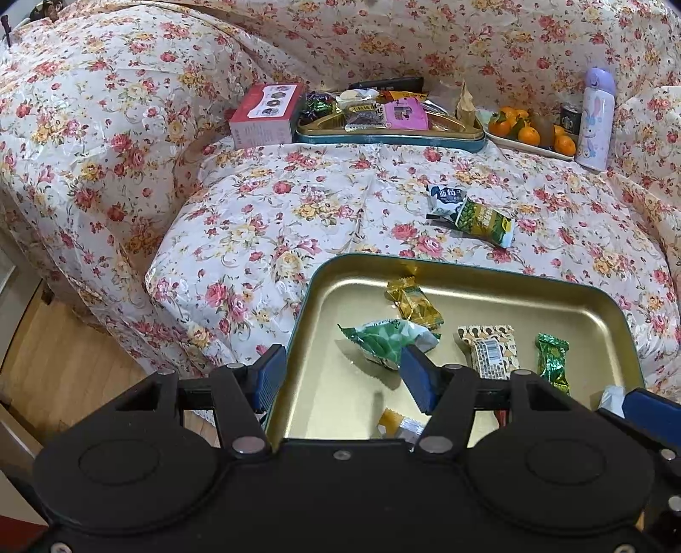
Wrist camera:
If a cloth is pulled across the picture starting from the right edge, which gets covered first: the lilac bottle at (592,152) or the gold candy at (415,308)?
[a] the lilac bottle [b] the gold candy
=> a
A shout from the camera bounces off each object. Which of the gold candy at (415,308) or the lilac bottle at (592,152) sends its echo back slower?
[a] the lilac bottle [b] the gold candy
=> a
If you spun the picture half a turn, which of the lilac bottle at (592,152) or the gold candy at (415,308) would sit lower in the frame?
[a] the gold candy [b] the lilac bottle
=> b
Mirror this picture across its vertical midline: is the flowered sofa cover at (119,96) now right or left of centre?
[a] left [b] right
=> b
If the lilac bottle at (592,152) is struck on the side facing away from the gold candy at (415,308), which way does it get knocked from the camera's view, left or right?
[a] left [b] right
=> a
